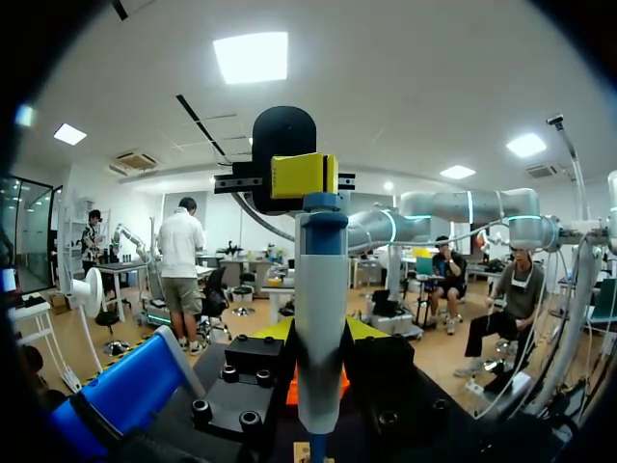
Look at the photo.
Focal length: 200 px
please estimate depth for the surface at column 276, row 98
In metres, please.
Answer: 1.775 metres.
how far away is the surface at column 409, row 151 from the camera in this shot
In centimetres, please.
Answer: 298.2 centimetres.
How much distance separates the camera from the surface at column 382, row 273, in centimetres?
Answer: 489.3 centimetres.
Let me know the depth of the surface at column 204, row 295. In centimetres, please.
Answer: 219.1 centimetres.
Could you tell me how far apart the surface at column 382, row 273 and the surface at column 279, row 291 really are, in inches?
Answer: 149.2 inches.
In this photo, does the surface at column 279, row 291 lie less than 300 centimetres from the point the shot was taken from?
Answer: Yep.
